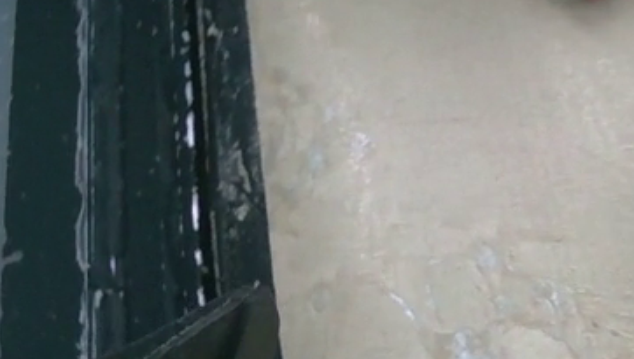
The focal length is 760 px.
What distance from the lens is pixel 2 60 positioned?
1.606 feet

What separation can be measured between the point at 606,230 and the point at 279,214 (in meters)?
0.16

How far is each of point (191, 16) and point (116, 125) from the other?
0.07 m

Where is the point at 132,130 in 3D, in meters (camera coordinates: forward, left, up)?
(0.440, 0.096, 0.027)

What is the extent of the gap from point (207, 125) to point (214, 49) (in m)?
0.04

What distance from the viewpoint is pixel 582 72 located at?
13.47 inches

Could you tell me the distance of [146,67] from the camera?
1.472 ft

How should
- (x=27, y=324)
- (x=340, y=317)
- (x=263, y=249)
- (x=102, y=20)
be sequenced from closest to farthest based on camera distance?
(x=340, y=317) < (x=263, y=249) < (x=27, y=324) < (x=102, y=20)

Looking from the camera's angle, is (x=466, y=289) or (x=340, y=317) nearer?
(x=466, y=289)

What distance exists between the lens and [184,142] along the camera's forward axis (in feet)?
1.39

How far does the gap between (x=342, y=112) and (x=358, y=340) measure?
0.11m

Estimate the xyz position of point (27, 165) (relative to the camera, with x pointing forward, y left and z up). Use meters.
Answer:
(0.457, 0.153, 0.009)

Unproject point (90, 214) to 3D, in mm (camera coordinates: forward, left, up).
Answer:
(432, 114, -17)

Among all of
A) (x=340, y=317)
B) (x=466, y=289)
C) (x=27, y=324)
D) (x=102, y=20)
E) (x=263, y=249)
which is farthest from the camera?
(x=102, y=20)

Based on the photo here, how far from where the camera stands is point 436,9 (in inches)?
15.17

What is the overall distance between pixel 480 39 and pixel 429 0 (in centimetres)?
3.7

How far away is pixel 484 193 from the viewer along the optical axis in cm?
34.8

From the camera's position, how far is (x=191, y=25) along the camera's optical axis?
0.45 m

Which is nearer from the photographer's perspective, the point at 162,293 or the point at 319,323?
the point at 319,323

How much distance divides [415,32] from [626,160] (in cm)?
12.8

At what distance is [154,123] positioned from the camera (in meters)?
0.43

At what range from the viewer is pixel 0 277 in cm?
44.1
